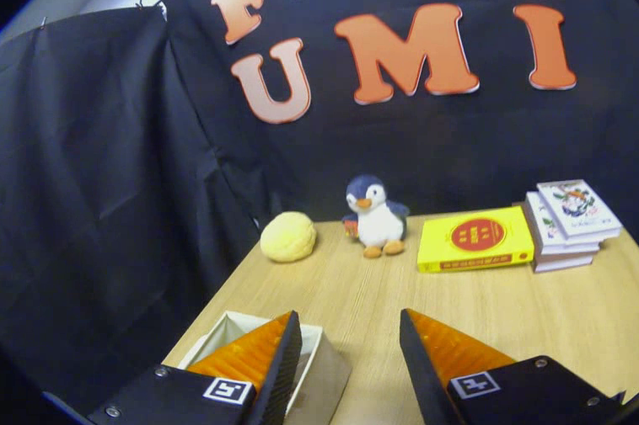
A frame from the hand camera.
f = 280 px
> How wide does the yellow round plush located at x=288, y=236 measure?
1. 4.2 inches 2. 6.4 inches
2. 6.4 inches
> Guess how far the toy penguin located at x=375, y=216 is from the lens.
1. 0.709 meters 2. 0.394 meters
1. 0.709 meters
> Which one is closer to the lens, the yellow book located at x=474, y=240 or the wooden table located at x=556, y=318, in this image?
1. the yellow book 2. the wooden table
2. the wooden table
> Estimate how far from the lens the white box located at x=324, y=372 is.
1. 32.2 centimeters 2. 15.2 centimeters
1. 32.2 centimeters
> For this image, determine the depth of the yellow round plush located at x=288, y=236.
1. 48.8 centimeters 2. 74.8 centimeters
2. 74.8 centimeters
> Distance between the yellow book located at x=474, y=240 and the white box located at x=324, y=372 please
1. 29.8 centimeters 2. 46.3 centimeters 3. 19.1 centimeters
2. 46.3 centimeters
